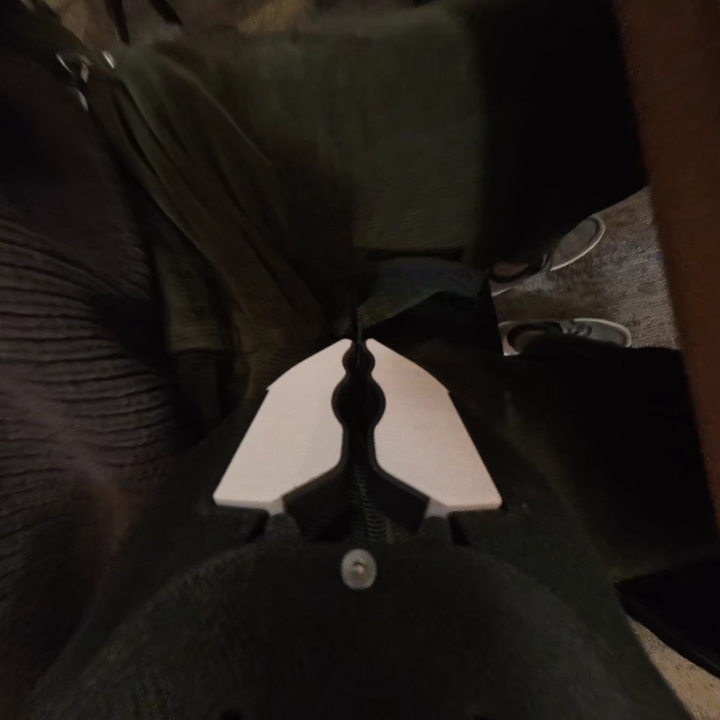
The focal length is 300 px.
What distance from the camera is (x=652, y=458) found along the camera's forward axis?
20.6cm

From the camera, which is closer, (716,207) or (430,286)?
(716,207)

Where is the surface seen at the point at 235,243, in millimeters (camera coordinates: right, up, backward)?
(-62, 58, -150)

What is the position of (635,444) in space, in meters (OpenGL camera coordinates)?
(0.191, -0.058, -0.209)

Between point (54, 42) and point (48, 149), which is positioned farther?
point (54, 42)

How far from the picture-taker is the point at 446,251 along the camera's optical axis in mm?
168

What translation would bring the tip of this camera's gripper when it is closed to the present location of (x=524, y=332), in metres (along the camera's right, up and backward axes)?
(0.364, 0.054, -0.523)

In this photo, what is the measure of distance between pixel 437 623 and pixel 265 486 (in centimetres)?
4.1

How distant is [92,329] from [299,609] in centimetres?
11.3

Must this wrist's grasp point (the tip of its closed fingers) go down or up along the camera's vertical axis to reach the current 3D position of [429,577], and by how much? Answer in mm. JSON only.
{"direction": "down", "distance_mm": 43}

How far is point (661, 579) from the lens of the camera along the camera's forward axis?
0.471 meters

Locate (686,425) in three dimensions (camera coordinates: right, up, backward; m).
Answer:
(0.221, -0.045, -0.205)

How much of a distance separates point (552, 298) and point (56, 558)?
2.822ft

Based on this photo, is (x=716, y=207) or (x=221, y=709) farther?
(x=716, y=207)

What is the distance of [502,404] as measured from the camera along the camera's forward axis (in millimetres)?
206

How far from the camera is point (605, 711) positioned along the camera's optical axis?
0.124ft

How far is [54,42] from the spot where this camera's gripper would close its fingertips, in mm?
215

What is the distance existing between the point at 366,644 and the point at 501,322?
0.784 meters

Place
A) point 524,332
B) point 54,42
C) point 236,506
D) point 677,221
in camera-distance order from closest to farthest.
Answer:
point 236,506
point 677,221
point 54,42
point 524,332

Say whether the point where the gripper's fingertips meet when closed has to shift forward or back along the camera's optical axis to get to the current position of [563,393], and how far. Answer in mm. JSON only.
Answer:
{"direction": "forward", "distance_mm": 78}

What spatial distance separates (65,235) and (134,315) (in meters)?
0.032

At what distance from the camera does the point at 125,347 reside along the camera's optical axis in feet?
0.371

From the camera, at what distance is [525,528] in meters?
0.061

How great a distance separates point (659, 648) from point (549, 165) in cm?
117.5

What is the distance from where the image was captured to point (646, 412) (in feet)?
0.701

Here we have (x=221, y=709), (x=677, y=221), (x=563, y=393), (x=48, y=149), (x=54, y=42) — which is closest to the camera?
(x=221, y=709)

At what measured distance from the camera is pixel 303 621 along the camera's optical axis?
44 mm
